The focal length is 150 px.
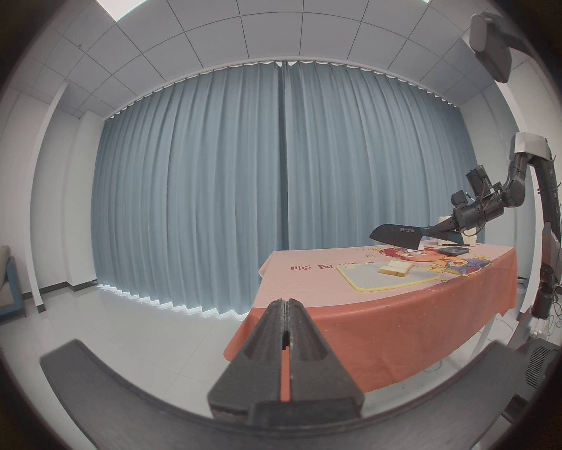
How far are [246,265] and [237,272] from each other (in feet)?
0.359

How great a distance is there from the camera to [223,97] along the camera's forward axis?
4.207 ft

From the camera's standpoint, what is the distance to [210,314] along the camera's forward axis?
1338 mm

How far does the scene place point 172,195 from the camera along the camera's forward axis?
4.319 feet

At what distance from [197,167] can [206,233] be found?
2.106ft

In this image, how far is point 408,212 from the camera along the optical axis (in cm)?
125.3

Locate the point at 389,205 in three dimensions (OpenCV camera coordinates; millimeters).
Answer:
(1046, -178, 1271)

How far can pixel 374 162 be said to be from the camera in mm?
1271

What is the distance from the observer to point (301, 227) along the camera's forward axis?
1.304 metres

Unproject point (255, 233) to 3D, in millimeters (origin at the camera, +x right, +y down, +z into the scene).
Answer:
(-213, 84, 1277)

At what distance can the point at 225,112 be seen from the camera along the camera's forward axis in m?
1.299

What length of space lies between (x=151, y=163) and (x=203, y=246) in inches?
44.73

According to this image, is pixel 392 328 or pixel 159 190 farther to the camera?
pixel 159 190

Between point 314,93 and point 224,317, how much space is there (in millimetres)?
2484

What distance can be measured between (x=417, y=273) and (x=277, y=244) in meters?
1.033

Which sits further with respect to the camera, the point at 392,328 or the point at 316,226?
the point at 316,226

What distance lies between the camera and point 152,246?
1322mm

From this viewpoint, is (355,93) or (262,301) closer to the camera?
(262,301)

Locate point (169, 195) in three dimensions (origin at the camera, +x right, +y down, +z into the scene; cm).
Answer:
(-111.9, -28.8, 131.7)

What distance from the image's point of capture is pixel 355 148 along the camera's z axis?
1.282m

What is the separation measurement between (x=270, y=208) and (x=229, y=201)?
37.2 centimetres
